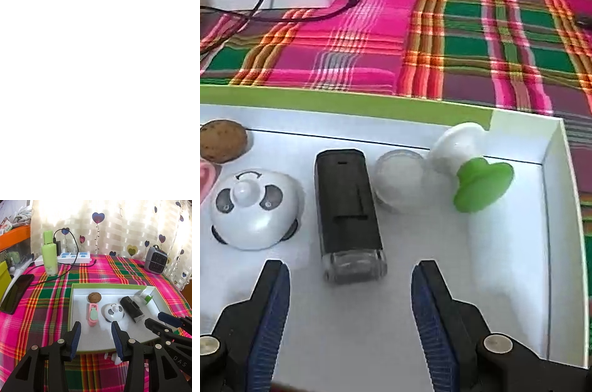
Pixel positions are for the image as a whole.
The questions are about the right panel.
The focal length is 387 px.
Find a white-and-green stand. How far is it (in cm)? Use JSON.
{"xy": [475, 170], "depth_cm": 16.9}
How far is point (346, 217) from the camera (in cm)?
16.5
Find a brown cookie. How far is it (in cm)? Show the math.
Location: (221, 140)
Edges: (218, 119), (228, 162)
Size in the image = √((228 - 218)² + (162 - 119)²) = 44 px
Real size ≈ 2.5 cm
Depth = focal length · real size / size in the image = 387 · 2.5 / 44 = 22.0 cm
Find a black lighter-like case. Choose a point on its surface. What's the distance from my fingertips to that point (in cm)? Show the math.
Where the fingertips would meet: pixel (349, 281), depth ≈ 12.9 cm
Black lighter-like case: pixel (347, 221), depth ≈ 16.4 cm
Ahead = object depth - fingertip depth = 16.4 - 12.9 = 3.5 cm
Right of the fingertips ≈ 0.0 cm
Down from the fingertips ≈ -1.6 cm
Straight-line distance = √(ahead² + right² + down²) = √(3.5² + 0.0² + (-1.6)²) = 3.8 cm
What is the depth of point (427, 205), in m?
0.189
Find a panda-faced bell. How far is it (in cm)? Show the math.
Location: (255, 216)
Edges: (249, 250), (263, 170)
Size in the image = √((263 - 249)² + (250 - 170)²) = 81 px
Real size ≈ 4.0 cm
Depth = focal length · real size / size in the image = 387 · 4.0 / 81 = 19.1 cm
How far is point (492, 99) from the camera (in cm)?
24.0
